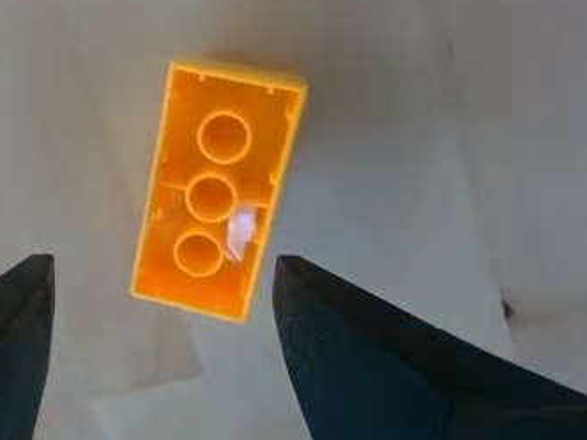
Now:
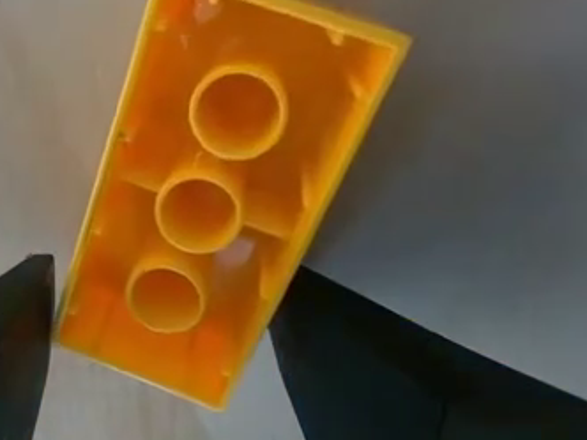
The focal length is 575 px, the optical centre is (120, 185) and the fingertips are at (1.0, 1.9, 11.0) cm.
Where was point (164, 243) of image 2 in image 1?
[194, 219]
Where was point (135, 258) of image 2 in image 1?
[179, 231]
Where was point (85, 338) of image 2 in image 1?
[150, 286]
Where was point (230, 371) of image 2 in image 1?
[245, 294]
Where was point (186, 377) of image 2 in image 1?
[216, 302]
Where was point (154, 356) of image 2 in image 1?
[195, 291]
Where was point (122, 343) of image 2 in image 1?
[174, 286]
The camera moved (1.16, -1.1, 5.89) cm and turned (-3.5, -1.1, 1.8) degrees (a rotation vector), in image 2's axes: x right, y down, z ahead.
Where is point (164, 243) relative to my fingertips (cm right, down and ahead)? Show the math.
Same point in image 1: (194, 219)
Lens distortion: small
Corrected for the turn = (194, 219) rotated by (3.5, 1.1, -1.8) degrees = (206, 181)
Parallax in y = 181 - 243 = -62 px
Pixels from centre = 181 - 185 = -4 px
Depth = (focal length * move down - pixels from centre * move ahead) / parallax = (575 * (-1.1) - (-4) * 5.89) / (-62) = (-632.5 - (-23.56)) / (-62) = -608.94 / (-62) = 9.8 cm
Right of the camera = (x - centre x) * depth / focal length = (164 - 120) * 9.8 / 575 = 0.7 cm
Down from the camera = (y - centre y) * depth / focal length = (243 - 185) * 9.8 / 575 = 1.0 cm
From the fingertips = (right, down, depth) - fingertips = (0.7, 1.0, 9.8) - (1.0, 1.9, 11.0) = (-0.3, -0.9, -1.2) cm
Between the fingers? maybe
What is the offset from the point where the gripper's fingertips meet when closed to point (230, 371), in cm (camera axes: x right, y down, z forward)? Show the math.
Same point in image 1: (245, 294)
Lens distortion: small
Corrected for the turn = (245, 294) rotated by (3.5, 1.1, -1.8) degrees = (258, 254)
Parallax in y = 254 - 371 = -117 px
Pixels from centre = 254 - 185 = 69 px
Depth = (focal length * move down - pixels from centre * move ahead) / parallax = (575 * (-1.1) - 69 * 5.89) / (-117) = (-632.5 - 406.41) / (-117) = -1038.91 / (-117) = 8.9 cm
Right of the camera = (x - centre x) * depth / focal length = (230 - 120) * 8.9 / 575 = 1.7 cm
Down from the camera = (y - centre y) * depth / focal length = (371 - 185) * 8.9 / 575 = 2.9 cm
From the fingertips = (right, down, depth) - fingertips = (1.7, 2.9, 8.9) - (1.0, 1.9, 11.0) = (0.7, 1.0, -2.1) cm
Between the fingers? yes
